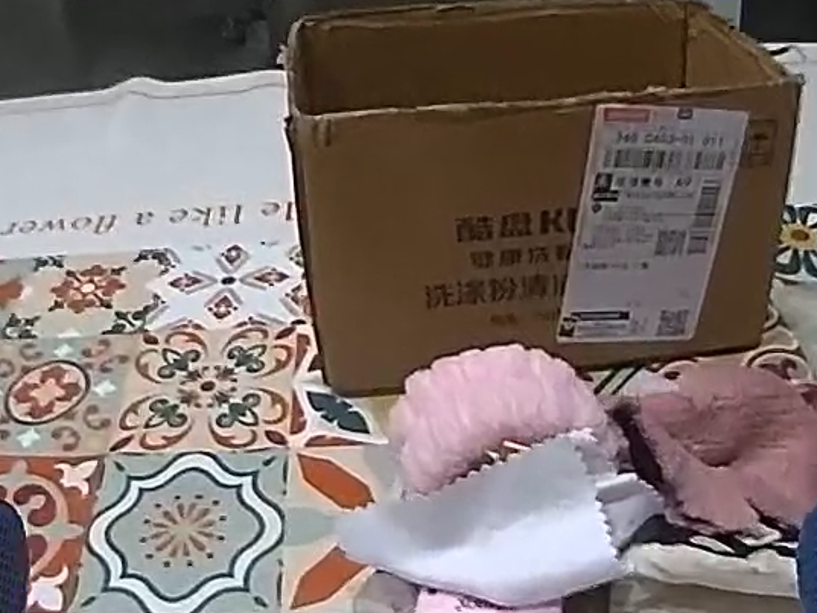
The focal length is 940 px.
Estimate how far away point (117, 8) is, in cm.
332.6
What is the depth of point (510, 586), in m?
0.30
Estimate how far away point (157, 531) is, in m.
0.39
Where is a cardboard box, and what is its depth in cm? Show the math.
Position in the image: (461, 218)
Endpoints: (298, 210), (791, 155)
Size in the image = √((791 − 298)² + (210 − 155)²) = 496 px
True size ≈ 22.7 cm
Distance from the camera = focal length × true size ÷ size in the image = 940 × 22.7 ÷ 496 = 43.0 cm
